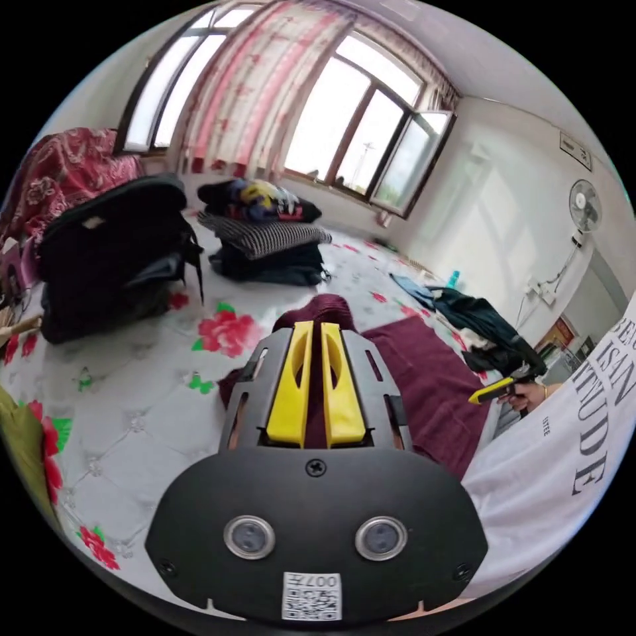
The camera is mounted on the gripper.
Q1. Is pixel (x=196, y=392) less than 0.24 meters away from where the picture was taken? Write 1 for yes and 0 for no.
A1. 0

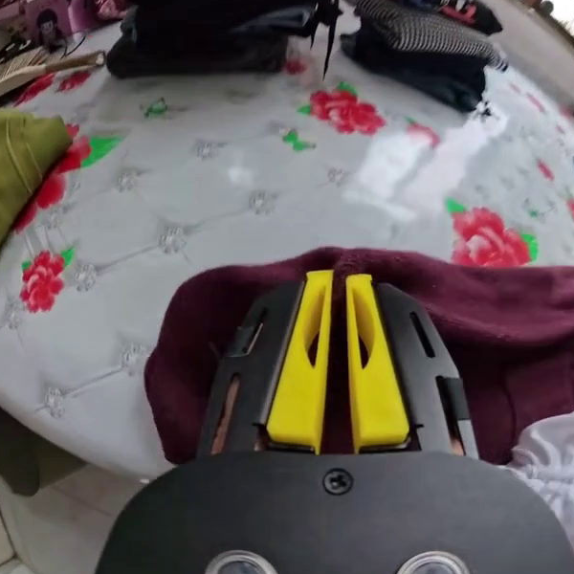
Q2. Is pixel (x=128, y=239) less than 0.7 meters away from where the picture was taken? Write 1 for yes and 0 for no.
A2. 1

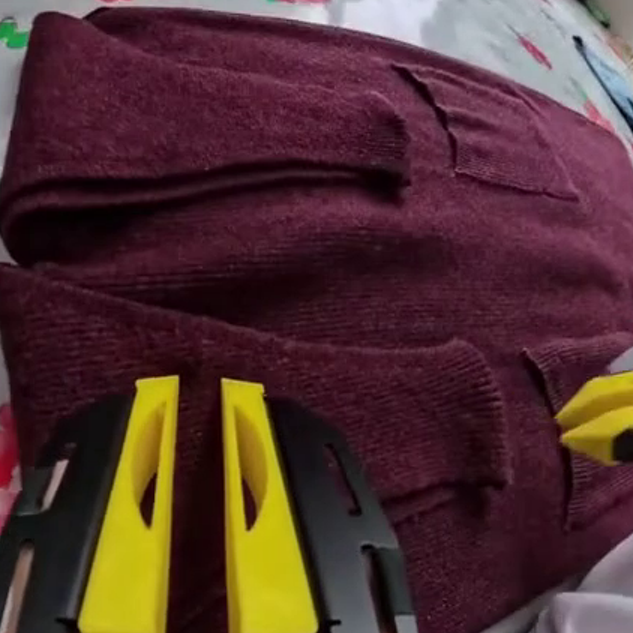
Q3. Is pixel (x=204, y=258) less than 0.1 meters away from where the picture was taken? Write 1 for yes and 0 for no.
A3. 0

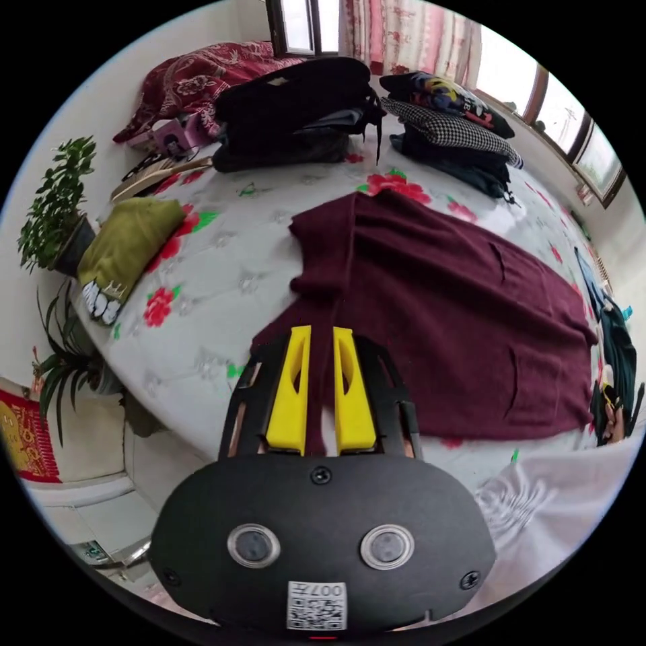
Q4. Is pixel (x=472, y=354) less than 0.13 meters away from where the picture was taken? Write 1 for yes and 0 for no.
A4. 0

